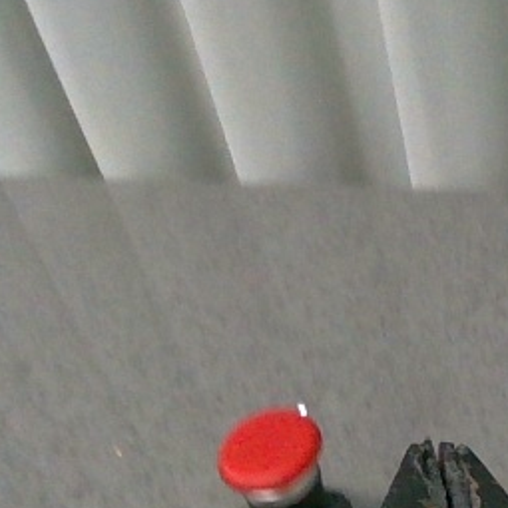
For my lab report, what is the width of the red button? Roughly 37 mm.
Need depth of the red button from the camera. Estimated at 282 mm.
